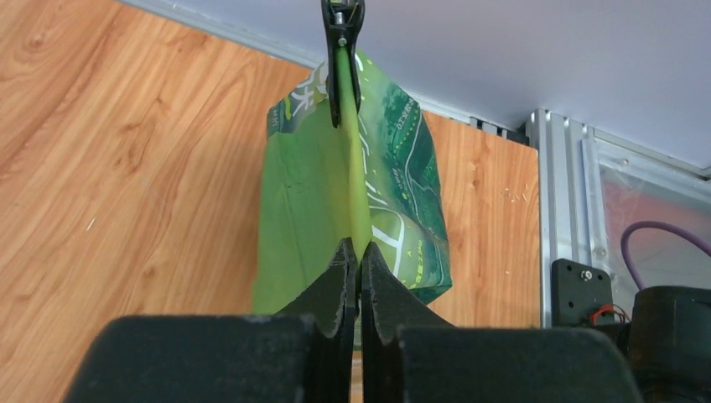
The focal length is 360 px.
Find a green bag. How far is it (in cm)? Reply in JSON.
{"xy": [351, 176], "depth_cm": 14.3}
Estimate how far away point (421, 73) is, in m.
0.481
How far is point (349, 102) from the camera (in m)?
0.161
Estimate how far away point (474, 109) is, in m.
0.516
